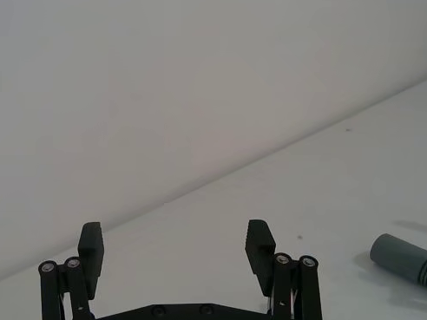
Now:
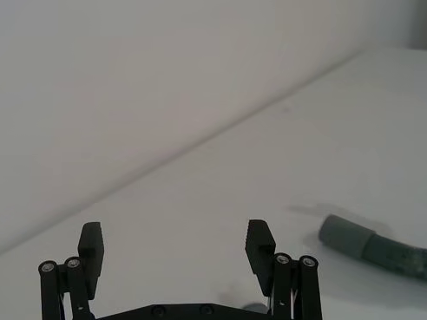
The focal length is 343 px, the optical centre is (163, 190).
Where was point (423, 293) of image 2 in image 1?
out of view
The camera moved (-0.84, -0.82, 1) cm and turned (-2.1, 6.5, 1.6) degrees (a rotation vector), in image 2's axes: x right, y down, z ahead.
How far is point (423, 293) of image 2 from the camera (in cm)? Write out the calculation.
Same point in image 1: out of view, so can't triangulate
Depth ≈ 25.9 cm
